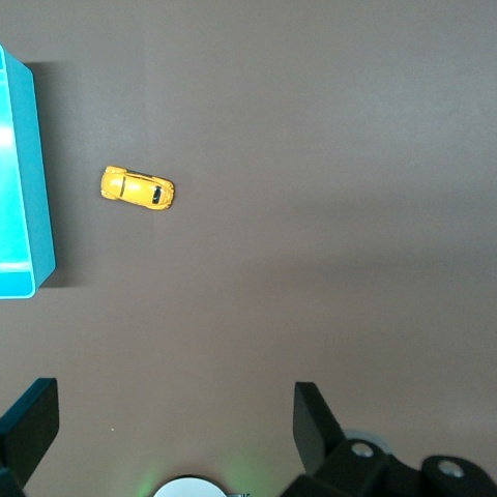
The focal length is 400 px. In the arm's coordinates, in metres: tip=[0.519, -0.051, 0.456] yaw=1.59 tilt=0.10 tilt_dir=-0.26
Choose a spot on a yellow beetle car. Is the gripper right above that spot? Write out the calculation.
Yellow beetle car: pixel (137, 189)
Going straight down, the gripper lands at: (203, 239)
Offset right in the image ≈ -0.092 m
Offset up in the image ≈ 0.077 m
Image right, in the arm's axes = (cos(yaw), sin(yaw)) = (cos(1.59), sin(1.59)) = (-0.019, 1.000)
Image up, in the arm's axes = (-sin(yaw), cos(yaw)) = (-1.000, -0.019)
Move = offset right × image right + offset up × image up = -0.092 × (-0.019, 1.000) + 0.077 × (-1.000, -0.019) = (-0.075, -0.093) m
Target = tip + move = (0.519, -0.051) + (-0.075, -0.093) = (0.444, -0.144) m
Distance to move = √((-0.075)² + (-0.093)²) = 0.119 m
Lined up (within 0.02 m)? 0.119 ≥ 0.02, so no
